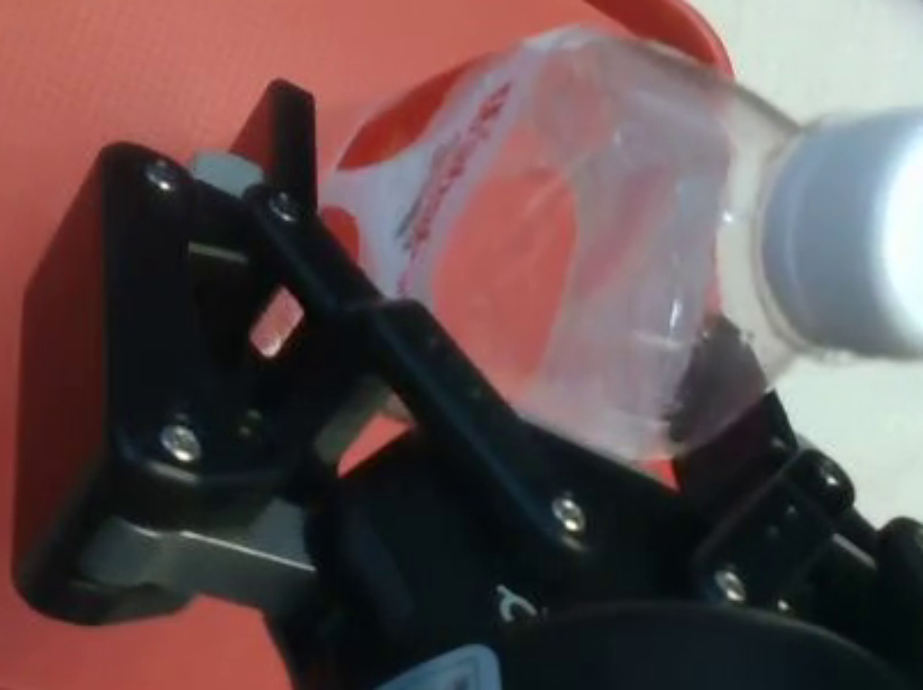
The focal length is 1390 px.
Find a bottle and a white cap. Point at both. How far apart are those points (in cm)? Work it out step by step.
Bottle: pixel (631, 238), depth ≈ 18.7 cm
White cap: pixel (903, 215), depth ≈ 17.0 cm
Gap in the image plane ≈ 2.9 cm
Depth gap = 18.7 − 17.0 = 1.7 cm
Distance = √(gap in the image plane² + depth gap²) = √(2.9² + 1.7²) = 3.4 cm
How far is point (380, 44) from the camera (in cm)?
39.1
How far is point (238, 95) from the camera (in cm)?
37.3
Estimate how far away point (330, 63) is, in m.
0.384
